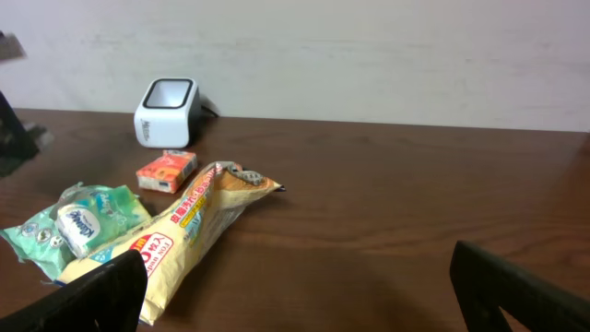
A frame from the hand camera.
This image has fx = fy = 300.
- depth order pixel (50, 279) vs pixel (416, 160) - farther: Pixel (416, 160).
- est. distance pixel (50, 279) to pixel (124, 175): 176 mm.
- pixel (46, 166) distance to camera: 446 mm.
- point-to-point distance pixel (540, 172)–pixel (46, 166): 752 mm.
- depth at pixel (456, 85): 559 mm.
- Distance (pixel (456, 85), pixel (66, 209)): 622 mm.
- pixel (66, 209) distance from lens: 276 mm.
